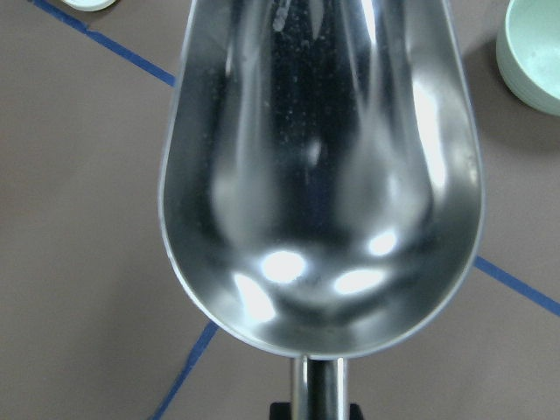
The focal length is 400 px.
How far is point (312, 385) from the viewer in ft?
0.286

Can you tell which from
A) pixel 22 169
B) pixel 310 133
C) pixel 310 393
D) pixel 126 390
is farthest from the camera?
pixel 22 169

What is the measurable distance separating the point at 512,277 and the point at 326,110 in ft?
1.017

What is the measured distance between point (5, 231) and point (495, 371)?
0.431 metres

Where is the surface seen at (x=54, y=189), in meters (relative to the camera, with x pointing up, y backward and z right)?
(0.017, -0.360, -0.202)

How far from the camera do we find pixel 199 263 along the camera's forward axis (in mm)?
102

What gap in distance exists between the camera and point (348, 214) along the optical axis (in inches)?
4.23

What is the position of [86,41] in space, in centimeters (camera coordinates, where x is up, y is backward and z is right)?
(16.2, -39.2, -18.9)

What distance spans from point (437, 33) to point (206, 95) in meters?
0.067

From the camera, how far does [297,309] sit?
0.097 meters

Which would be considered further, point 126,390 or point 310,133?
point 126,390

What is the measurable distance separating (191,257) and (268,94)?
0.159ft

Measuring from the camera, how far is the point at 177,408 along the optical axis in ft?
1.058

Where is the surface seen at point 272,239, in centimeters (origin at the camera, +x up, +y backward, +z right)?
(-0.8, -10.5, -0.2)

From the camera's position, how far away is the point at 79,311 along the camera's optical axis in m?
0.338

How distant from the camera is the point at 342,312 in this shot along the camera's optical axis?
0.097 meters

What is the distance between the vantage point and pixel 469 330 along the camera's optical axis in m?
0.336

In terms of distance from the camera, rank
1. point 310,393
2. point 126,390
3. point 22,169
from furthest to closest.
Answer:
point 22,169 > point 126,390 > point 310,393

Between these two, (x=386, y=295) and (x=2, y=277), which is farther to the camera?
(x=2, y=277)

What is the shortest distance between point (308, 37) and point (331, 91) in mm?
17

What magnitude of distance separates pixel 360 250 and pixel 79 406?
1.047 feet

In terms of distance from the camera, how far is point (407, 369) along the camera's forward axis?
328mm

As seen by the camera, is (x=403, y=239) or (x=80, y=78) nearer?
(x=403, y=239)
